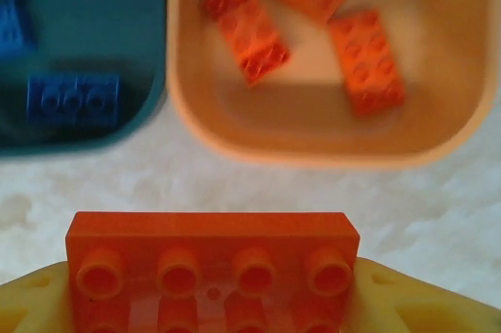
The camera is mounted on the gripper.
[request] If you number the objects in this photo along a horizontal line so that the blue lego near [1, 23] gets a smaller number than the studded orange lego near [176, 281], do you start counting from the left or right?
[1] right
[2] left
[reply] [2] left
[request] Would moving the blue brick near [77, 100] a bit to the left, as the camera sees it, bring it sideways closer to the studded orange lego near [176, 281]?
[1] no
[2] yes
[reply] [1] no
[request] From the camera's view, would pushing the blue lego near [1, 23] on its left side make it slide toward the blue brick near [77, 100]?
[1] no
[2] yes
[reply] [2] yes
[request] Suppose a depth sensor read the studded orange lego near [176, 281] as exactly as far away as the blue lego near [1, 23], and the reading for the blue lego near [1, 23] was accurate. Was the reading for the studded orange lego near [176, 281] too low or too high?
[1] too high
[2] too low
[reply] [1] too high
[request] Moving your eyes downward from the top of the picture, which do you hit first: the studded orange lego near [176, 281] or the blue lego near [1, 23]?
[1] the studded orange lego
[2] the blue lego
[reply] [2] the blue lego
